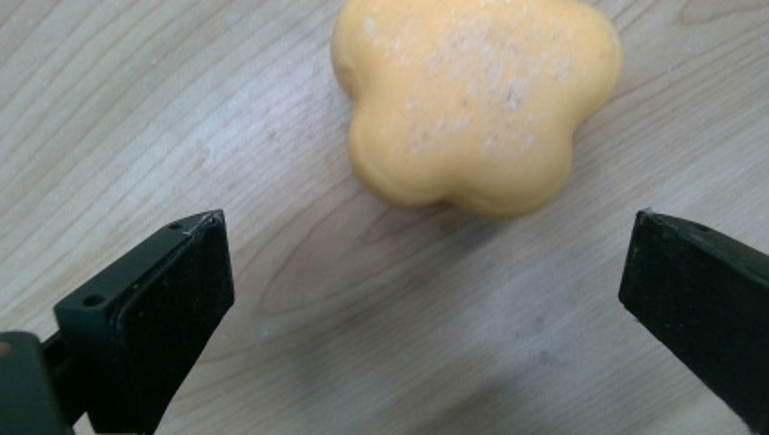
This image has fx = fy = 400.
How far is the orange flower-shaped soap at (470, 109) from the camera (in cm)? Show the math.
Actual span ~ 5.3 cm
Endpoints: (352, 109), (599, 109)
Apparent span = 599 - 352 = 247 px
Distance from the camera = focal length * actual span / apparent span = 400 * 5.3 / 247 = 8.6 cm
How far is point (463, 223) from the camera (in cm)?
11.6
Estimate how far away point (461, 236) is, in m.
0.117
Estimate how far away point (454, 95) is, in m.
0.079
